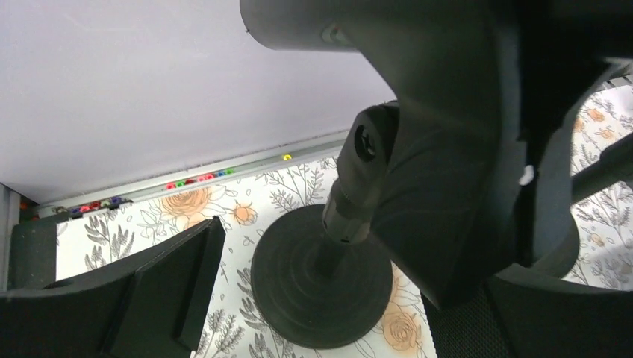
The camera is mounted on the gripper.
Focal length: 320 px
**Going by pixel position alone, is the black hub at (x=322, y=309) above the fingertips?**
no

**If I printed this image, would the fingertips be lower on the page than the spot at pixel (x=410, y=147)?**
yes

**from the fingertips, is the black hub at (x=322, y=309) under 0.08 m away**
no

